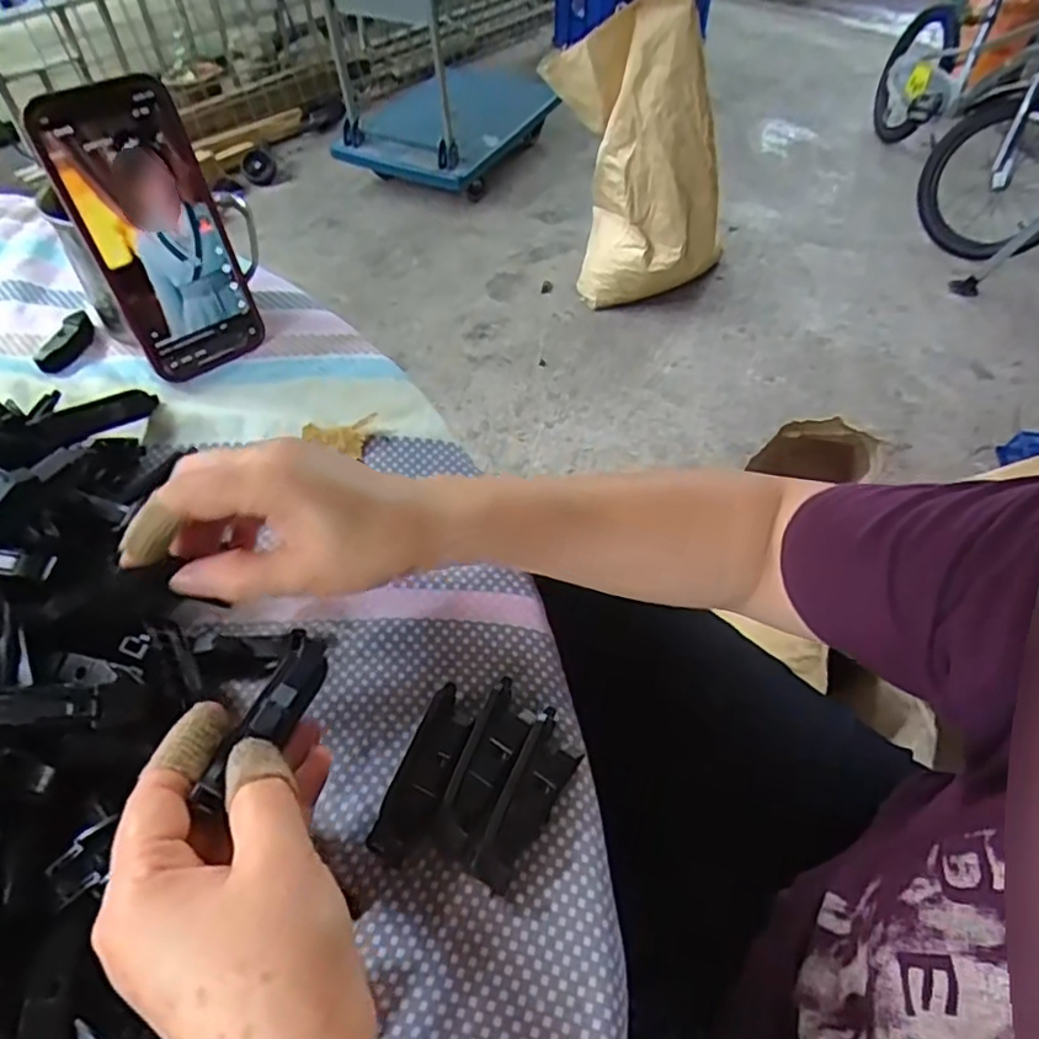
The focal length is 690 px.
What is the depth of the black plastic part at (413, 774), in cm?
28.9
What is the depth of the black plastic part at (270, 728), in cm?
25.4
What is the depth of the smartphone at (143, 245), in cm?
41.0
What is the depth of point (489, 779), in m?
0.28
